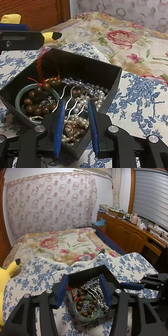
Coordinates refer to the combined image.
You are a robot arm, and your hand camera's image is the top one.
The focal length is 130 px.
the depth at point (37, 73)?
The camera is 21 centimetres from point (37, 73).
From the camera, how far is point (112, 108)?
Its depth is about 20 centimetres.
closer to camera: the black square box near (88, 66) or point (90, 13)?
Going with the black square box near (88, 66).
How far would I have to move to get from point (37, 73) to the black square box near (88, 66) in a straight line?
Best guess: 8 centimetres.
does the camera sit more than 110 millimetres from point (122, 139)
No.
